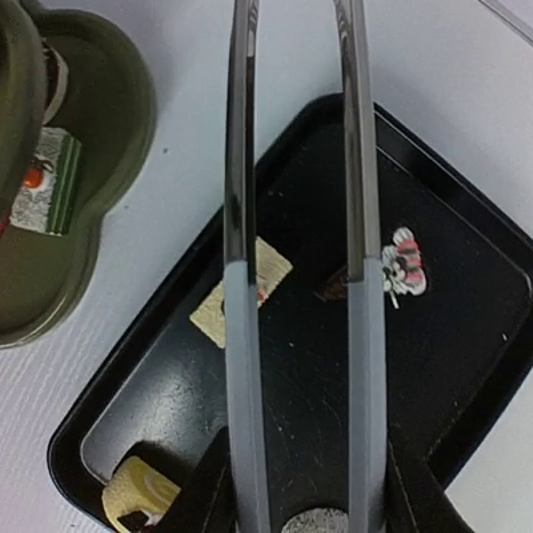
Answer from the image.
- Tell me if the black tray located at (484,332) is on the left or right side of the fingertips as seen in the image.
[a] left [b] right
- b
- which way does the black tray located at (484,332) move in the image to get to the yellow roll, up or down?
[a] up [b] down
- b
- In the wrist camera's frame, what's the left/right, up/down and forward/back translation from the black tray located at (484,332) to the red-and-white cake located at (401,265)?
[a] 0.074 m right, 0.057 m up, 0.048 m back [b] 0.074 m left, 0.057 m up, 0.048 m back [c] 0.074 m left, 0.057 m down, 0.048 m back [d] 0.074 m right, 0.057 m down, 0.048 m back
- b
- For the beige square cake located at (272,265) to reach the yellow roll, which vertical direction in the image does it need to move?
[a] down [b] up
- a
